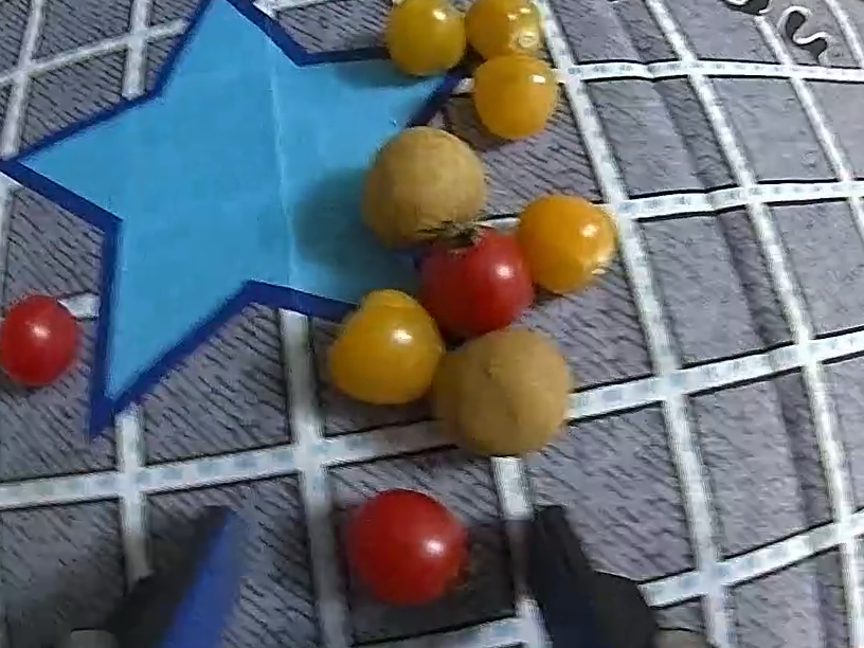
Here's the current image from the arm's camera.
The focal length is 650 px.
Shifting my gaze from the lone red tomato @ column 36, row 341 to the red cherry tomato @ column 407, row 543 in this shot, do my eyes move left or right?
right
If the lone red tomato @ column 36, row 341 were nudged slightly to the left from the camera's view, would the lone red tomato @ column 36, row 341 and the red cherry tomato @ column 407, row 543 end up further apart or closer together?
further apart
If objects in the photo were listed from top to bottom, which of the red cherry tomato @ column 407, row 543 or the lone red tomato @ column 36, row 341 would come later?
the red cherry tomato
